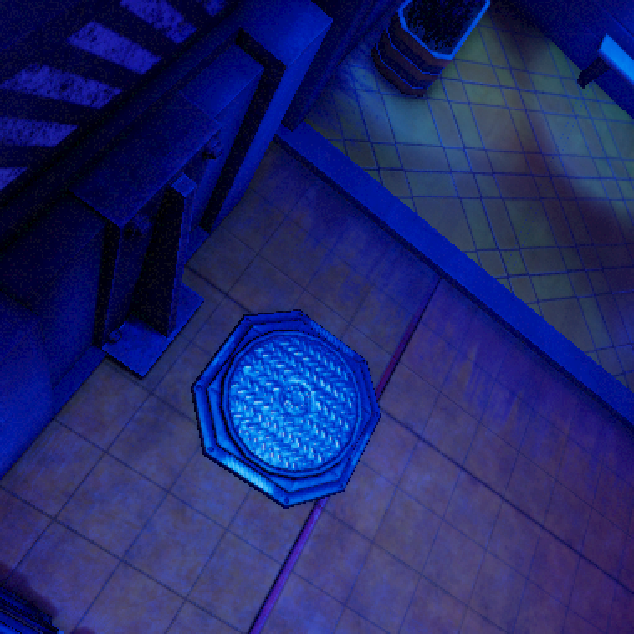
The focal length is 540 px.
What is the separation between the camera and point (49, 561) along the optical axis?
15.2 ft

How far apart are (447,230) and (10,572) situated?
6530 mm

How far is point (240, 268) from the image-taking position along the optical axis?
20.8ft

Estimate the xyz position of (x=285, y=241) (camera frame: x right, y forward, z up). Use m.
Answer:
(-0.39, 6.73, 0.92)

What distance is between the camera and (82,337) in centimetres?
468

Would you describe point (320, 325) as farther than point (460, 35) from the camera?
No

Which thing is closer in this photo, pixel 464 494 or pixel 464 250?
pixel 464 494

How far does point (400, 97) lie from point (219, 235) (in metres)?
3.93

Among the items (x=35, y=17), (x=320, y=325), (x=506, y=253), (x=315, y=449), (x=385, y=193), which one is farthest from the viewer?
(x=506, y=253)

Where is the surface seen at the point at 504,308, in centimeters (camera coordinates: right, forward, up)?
(272, 768, 11)

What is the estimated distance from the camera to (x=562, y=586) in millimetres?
6605

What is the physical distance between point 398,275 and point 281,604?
14.0 ft

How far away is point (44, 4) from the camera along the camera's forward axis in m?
2.21

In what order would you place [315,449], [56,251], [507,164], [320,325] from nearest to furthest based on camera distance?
[56,251]
[315,449]
[320,325]
[507,164]

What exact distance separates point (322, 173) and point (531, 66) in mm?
5630

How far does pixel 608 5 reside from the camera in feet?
32.3

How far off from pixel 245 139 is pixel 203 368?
240 centimetres

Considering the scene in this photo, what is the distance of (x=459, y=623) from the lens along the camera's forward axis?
232 inches

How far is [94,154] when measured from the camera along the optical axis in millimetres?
3181

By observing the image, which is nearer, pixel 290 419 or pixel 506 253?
pixel 290 419

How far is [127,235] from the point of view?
3.43 m

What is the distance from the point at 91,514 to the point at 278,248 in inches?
140

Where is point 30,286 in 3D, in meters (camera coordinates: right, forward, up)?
(-1.53, 2.93, 0.15)
